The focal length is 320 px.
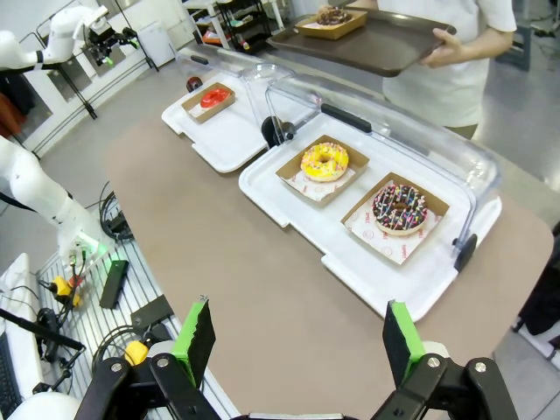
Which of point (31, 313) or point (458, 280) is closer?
point (458, 280)

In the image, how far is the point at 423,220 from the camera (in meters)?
0.479

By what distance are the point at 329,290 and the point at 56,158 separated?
154.96 inches

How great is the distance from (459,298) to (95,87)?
4400 mm

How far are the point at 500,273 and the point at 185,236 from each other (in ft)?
1.974

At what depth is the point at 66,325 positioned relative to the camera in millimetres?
783

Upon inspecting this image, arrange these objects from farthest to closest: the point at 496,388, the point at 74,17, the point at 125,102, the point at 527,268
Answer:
the point at 125,102
the point at 74,17
the point at 527,268
the point at 496,388

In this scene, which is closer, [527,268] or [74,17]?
[527,268]

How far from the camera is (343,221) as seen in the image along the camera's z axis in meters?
0.525

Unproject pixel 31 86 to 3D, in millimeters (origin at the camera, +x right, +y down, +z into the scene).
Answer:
(-3091, -1615, 2802)

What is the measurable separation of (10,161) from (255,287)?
706mm

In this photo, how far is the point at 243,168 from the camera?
2.345 ft

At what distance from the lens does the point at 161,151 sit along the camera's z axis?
862mm

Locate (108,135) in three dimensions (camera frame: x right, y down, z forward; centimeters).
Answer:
(-182.4, -86.1, 293.8)

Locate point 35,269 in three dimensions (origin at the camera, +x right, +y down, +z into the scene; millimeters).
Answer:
(-2105, 450, 2119)

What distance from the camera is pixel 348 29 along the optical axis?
2.088 ft

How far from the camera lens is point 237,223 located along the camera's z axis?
2.057ft

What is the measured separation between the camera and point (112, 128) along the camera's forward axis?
300.9cm

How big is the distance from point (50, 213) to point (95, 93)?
3.593 metres

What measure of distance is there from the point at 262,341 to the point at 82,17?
3.183 feet

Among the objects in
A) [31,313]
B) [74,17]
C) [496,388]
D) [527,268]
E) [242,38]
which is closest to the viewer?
[496,388]

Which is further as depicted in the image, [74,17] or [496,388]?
[74,17]

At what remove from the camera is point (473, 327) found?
0.390 metres
